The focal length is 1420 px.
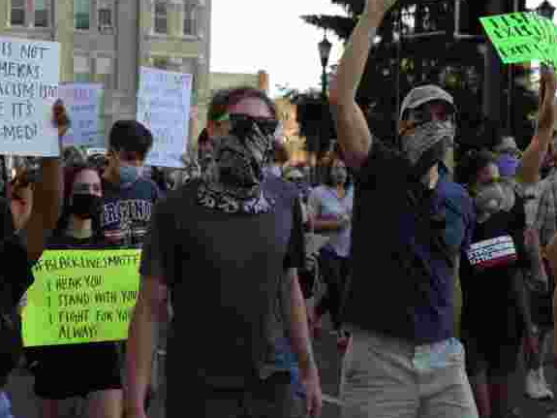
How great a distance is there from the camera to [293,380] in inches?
185

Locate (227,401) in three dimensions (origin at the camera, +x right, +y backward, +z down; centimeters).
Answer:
(-16, -452, 61)

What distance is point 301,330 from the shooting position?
4798mm

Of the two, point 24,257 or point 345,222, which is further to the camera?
point 345,222

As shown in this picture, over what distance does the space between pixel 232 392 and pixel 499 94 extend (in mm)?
12353

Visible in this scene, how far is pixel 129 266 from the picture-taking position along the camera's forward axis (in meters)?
6.78

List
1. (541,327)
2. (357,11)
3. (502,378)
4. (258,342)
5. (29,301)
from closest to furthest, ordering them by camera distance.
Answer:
1. (258,342)
2. (29,301)
3. (502,378)
4. (541,327)
5. (357,11)

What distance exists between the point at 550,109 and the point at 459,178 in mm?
1349

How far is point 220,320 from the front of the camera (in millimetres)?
4545

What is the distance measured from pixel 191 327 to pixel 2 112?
1.82 meters

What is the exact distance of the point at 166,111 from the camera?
11502 millimetres

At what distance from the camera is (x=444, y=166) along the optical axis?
5.53m

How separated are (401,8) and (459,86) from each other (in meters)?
3.60

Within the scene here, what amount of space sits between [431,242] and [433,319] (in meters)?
0.28

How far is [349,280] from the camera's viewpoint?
18.0 ft

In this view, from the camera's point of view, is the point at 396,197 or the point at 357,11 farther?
the point at 357,11

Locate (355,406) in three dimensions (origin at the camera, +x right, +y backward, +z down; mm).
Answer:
(287, -5336, 741)

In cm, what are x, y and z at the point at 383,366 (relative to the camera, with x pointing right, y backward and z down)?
(39, -528, 58)

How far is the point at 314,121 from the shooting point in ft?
130

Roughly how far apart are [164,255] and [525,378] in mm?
7411

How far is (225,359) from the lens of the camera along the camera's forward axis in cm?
454

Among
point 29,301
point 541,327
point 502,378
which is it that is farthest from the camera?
point 541,327
